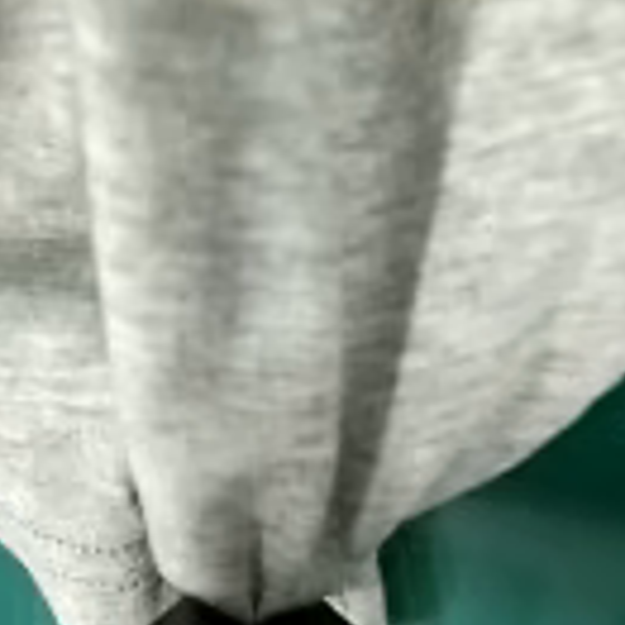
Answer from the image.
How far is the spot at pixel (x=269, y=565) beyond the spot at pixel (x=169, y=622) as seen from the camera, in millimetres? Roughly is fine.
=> 22
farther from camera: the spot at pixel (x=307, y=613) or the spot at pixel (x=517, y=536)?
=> spot at pixel (x=517, y=536)
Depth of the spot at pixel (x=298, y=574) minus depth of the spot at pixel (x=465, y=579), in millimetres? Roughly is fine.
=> -39
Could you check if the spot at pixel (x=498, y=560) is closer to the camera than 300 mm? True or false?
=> true
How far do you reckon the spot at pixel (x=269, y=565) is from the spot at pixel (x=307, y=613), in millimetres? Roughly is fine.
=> 20
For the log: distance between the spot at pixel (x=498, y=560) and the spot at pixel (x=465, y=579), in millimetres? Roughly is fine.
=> 8
